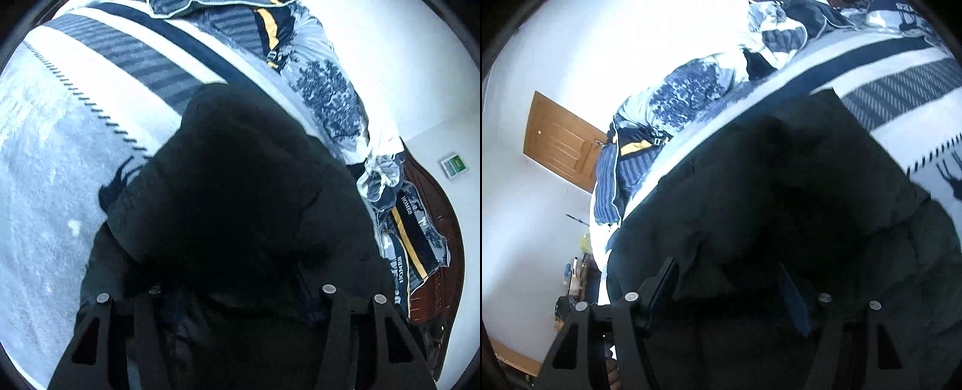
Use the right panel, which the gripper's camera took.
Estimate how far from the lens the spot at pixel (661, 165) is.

64.5 centimetres

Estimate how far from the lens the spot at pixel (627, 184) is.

79.0 centimetres

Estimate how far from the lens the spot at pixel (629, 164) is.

74.5 centimetres

